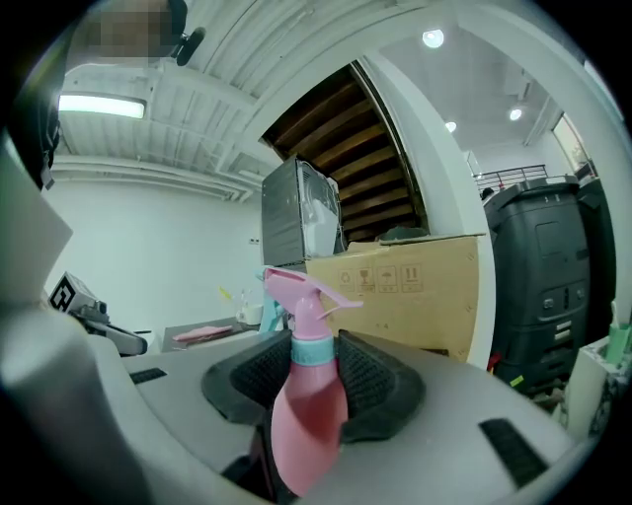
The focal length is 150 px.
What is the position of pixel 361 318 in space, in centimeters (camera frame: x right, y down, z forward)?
(13.8, 19.0, 41.8)

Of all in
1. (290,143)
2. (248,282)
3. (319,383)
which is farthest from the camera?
(248,282)

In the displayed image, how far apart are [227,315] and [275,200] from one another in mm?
2041

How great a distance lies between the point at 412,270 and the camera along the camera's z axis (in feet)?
1.055

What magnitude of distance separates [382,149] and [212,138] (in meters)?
2.082

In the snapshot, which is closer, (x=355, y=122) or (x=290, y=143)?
(x=355, y=122)

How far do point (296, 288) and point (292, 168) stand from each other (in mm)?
1166

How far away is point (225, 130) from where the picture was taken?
1.366 meters

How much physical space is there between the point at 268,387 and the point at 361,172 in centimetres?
207.9

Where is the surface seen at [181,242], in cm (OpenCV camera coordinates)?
(-198.0, -18.8, 175.7)

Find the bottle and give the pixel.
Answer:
(308, 415)

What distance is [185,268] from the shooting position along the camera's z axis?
1.758 metres

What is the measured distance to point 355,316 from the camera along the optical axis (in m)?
0.430

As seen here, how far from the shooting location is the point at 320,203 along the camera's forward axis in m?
1.088

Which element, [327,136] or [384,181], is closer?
[327,136]

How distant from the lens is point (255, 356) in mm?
64

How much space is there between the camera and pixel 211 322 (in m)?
0.678

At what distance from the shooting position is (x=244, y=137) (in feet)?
4.468
